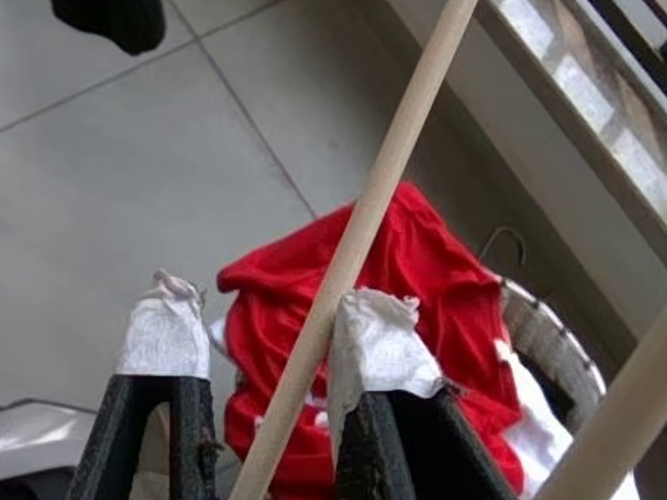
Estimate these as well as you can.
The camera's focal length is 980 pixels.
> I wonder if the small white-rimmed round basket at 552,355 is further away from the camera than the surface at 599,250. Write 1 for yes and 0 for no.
0
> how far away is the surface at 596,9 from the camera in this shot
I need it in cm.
127.2
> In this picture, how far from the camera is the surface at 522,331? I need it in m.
1.072
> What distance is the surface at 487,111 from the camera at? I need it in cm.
142.2
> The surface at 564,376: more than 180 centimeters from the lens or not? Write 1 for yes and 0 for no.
0
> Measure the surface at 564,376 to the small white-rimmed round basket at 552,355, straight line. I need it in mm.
25
